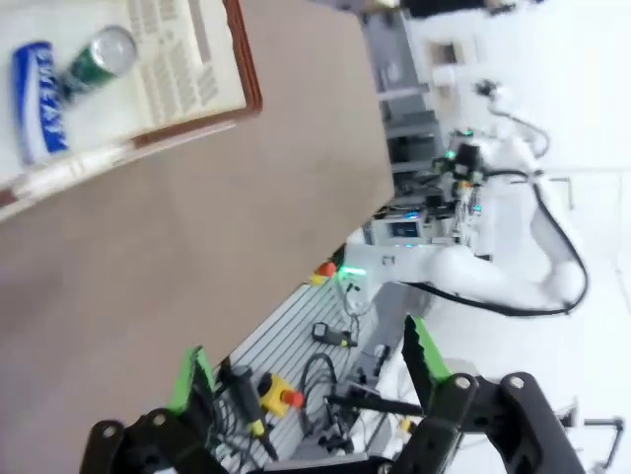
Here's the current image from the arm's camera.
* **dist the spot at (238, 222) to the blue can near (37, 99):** 37.0 centimeters
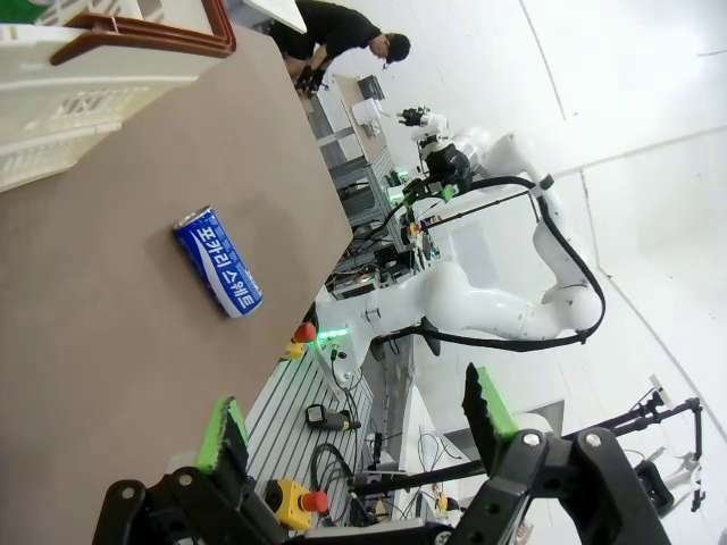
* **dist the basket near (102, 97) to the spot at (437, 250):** 327.6 centimeters
